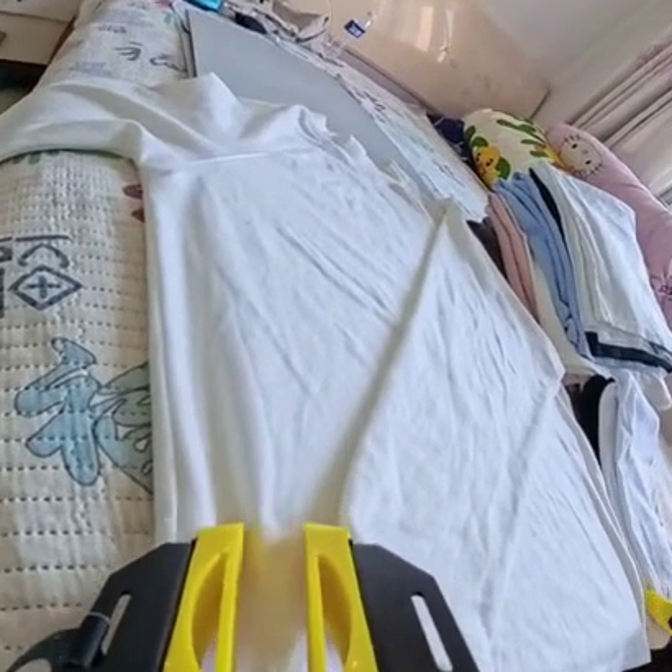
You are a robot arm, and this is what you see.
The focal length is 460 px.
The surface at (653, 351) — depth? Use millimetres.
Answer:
650 mm, roughly.
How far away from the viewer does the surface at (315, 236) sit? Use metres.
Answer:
The camera is 0.366 m from the surface at (315, 236).
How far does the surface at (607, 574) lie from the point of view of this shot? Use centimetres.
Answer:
34.1 cm.
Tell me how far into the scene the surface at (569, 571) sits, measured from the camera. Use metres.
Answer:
The depth is 0.291 m.
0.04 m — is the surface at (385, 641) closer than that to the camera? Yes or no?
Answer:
no
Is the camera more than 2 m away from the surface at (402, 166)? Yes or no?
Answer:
no
